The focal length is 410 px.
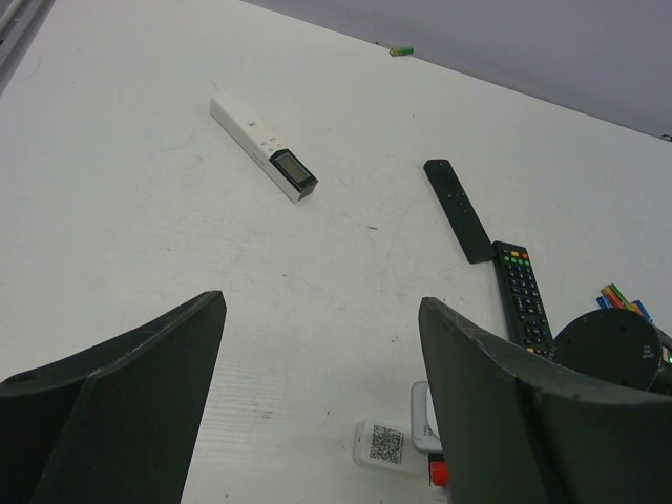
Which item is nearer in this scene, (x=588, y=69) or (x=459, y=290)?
(x=459, y=290)

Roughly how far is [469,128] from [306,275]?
37.7 centimetres

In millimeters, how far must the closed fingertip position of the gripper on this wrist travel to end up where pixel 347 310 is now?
264

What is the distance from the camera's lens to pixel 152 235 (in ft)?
1.245

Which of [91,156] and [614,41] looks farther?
[614,41]

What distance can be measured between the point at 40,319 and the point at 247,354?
0.163 m

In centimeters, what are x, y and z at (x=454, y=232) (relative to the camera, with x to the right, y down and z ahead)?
(14.8, -3.0, 50.7)

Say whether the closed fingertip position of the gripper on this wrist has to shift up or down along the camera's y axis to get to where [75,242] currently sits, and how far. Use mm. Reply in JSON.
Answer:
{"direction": "up", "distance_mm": 30}

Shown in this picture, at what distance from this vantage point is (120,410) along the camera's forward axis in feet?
0.262

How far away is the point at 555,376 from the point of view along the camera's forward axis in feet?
0.261

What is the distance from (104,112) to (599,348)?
0.471m

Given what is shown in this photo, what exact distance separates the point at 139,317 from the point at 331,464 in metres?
0.200

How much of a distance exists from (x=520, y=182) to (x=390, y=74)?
25.2cm

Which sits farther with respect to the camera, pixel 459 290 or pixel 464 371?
pixel 459 290

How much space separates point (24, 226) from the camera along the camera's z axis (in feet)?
1.135

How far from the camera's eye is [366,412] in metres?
0.369

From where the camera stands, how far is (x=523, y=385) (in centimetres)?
7.3

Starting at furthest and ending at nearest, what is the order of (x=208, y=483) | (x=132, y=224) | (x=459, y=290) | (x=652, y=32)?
(x=652, y=32)
(x=459, y=290)
(x=132, y=224)
(x=208, y=483)

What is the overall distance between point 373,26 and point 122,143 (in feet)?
1.475

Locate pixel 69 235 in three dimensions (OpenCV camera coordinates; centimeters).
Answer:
(-22.9, -1.8, 35.5)

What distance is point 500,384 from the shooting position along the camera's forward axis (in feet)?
0.256

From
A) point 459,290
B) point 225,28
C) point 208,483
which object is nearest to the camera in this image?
point 208,483

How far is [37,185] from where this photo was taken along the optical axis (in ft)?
1.200

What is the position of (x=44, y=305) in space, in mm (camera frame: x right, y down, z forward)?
(-229, 38, 323)

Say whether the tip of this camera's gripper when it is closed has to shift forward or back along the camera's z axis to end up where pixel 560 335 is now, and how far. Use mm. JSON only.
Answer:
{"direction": "forward", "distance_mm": 54}

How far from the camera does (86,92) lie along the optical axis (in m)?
0.428

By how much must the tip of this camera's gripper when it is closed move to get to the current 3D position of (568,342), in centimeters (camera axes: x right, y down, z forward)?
(11.9, 2.5, 4.9)
